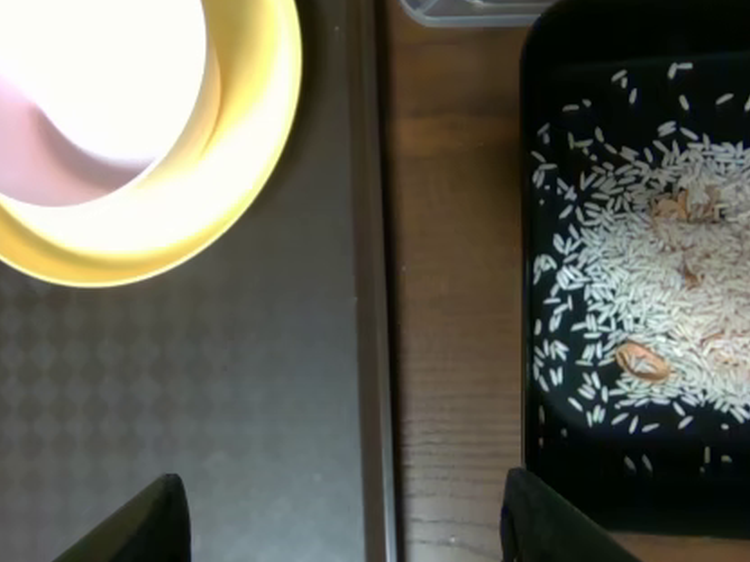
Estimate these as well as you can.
What is the distance that the fingertips are from the white bowl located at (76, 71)? Give it in cm.
=> 26 centimetres
Relative to my fingertips, how far to the side is the yellow plate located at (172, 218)? Give it in cm.
=> 7 centimetres left
Tell me how much farther the gripper must advance to line up with the yellow plate. Give it in cm.
=> 19 centimetres
